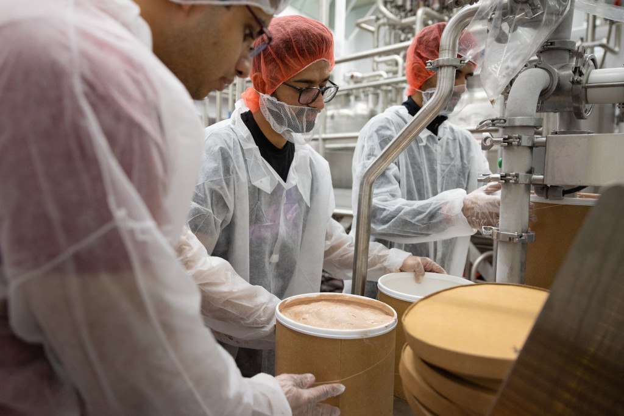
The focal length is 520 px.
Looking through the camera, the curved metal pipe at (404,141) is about 1.024 metres away.
